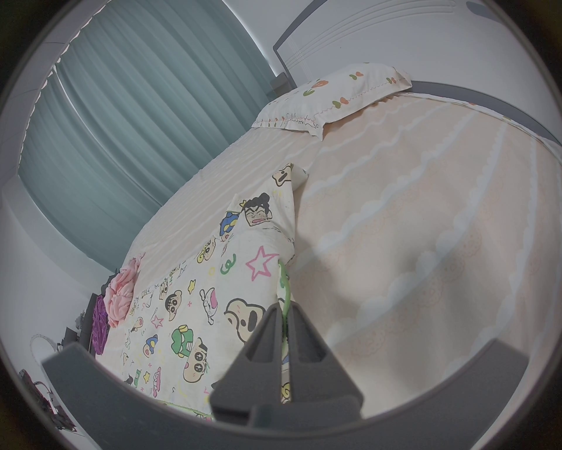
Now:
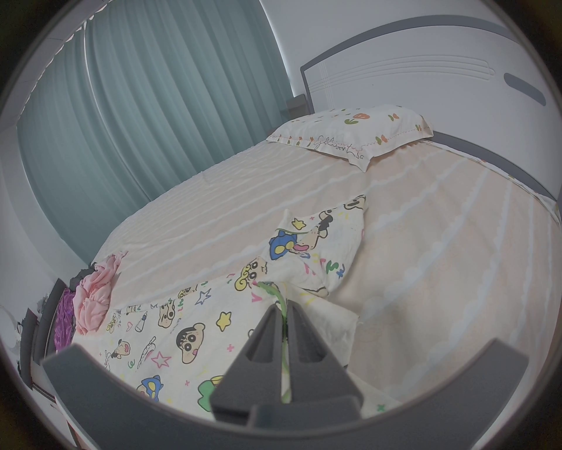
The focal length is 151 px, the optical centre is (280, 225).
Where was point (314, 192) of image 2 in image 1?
[271, 171]
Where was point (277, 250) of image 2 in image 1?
[225, 229]
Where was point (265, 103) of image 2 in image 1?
[249, 90]
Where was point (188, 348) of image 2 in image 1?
[172, 310]
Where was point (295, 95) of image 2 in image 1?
[276, 75]
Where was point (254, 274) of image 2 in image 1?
[208, 249]
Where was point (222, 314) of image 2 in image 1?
[191, 281]
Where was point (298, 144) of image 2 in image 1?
[275, 125]
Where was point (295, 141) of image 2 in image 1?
[273, 123]
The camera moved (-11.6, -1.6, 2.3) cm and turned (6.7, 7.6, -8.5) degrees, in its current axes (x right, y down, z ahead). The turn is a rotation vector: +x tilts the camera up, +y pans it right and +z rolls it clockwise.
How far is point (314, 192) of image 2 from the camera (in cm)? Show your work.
Same point in image 1: (271, 171)
Lens distortion: small
Without the rotation = (271, 171) rotated by (-6.7, -7.6, 8.5) degrees = (258, 187)
Disparity in x = 258 − 314 = -56 px
Pixels from centre = 258 − 280 = -22 px
Depth = (focal length × move right − pixels from centre × move ahead) / disparity = (151 × (-11.6) − (-22) × 2.3) / (-56) = (-1751.6 − (-50.6)) / (-56) = -1701 / (-56) = 30.4 cm
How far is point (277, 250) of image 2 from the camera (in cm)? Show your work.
Same point in image 1: (225, 229)
Lens distortion: small
Without the rotation = (225, 229) rotated by (-6.7, -7.6, 8.5) degrees = (199, 237)
Disparity in x = 199 − 277 = -78 px
Pixels from centre = 199 − 280 = -81 px
Depth = (focal length × move right − pixels from centre × move ahead) / disparity = (151 × (-11.6) − (-81) × 2.3) / (-78) = (-1751.6 − (-186.3)) / (-78) = -1565.3 / (-78) = 20.1 cm
